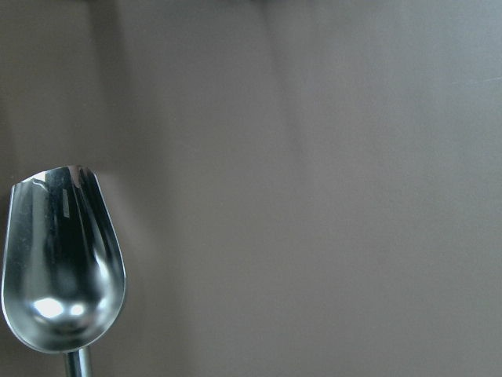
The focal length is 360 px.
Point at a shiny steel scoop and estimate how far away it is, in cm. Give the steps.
Position in the image: (63, 276)
Edges: (60, 351), (69, 166)
Apparent span = √((69 − 60)² + (351 − 166)²) = 185 px
Actual span ≈ 14.9 cm
Distance from the camera = focal length × actual span / apparent span = 360 × 14.9 / 185 = 29.0 cm
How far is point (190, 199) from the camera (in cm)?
32.7
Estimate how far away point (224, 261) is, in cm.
33.0
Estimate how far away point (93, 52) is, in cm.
31.9
